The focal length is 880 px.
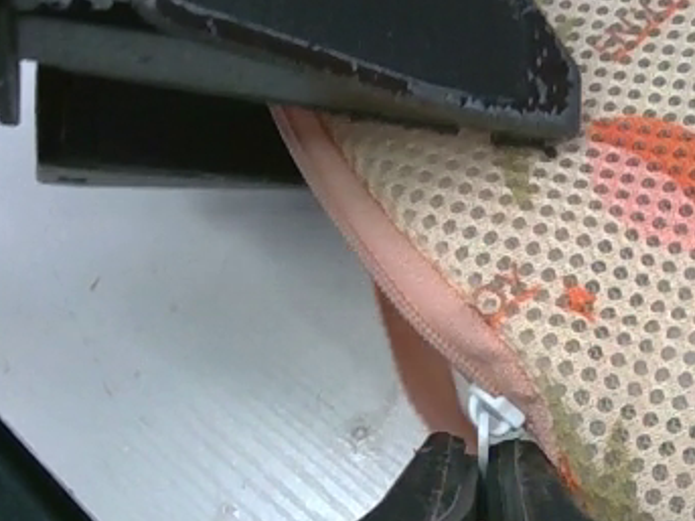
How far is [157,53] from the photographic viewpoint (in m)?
0.118

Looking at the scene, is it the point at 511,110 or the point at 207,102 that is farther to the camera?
the point at 207,102

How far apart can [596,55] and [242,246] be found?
0.113m

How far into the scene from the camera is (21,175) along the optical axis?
268 millimetres

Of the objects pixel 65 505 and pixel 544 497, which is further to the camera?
pixel 65 505

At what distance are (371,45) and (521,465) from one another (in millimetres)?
62

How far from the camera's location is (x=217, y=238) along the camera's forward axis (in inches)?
9.34

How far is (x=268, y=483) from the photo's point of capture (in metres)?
0.209

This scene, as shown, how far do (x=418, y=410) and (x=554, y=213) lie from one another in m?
0.078

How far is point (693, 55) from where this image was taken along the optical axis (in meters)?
0.144

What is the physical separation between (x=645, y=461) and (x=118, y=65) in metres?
0.088

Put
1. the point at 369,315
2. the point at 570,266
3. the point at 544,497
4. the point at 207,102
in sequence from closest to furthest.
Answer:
the point at 544,497 < the point at 570,266 < the point at 207,102 < the point at 369,315

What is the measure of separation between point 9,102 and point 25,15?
30mm

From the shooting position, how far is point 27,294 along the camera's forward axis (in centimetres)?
25.3

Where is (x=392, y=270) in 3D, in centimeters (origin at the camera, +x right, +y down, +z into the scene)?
(0.7, 0.2, 13.6)

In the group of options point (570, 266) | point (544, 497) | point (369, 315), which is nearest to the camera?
point (544, 497)

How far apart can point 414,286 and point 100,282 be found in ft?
0.438

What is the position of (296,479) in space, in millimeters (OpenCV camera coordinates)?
(-11, 51, 207)

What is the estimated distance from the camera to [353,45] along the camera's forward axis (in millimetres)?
125

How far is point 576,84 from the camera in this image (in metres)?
0.141

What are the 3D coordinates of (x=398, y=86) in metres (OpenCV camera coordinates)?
(0.008, -0.025, 0.129)

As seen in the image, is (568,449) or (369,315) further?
(369,315)

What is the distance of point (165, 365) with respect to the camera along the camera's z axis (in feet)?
0.755
